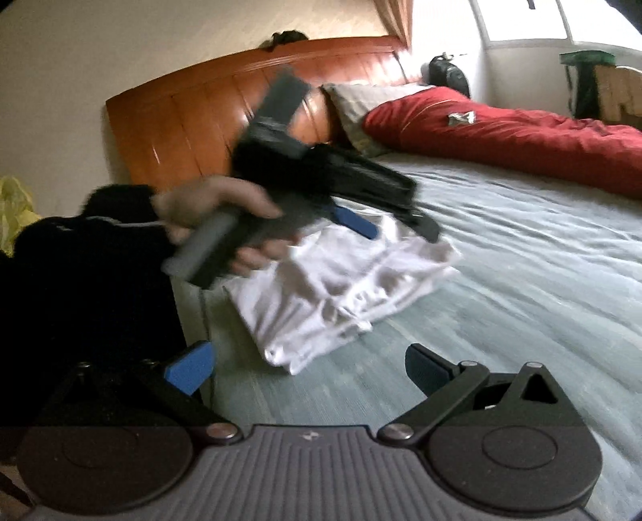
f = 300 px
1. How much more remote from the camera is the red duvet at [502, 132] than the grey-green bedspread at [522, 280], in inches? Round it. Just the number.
11
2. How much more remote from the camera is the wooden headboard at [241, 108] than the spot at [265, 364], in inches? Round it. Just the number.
27
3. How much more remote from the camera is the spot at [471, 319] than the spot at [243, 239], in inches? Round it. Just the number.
3
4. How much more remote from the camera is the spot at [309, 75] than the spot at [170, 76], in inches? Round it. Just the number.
8
